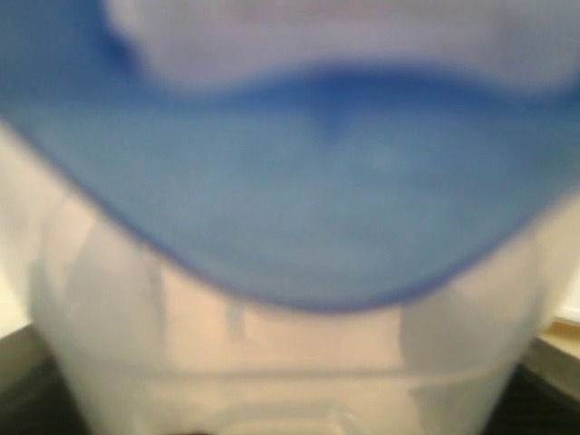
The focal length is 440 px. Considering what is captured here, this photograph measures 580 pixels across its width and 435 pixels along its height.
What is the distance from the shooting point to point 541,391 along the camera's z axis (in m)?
0.072
